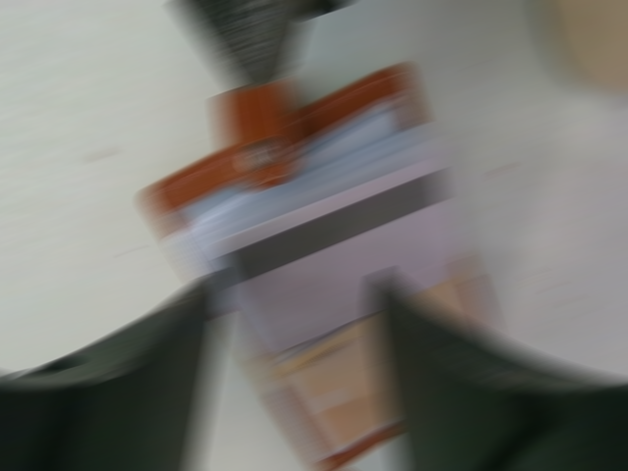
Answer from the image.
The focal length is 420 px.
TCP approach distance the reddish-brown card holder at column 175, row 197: 27 millimeters
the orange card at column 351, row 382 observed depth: 185 millimeters
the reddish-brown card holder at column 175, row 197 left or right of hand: left
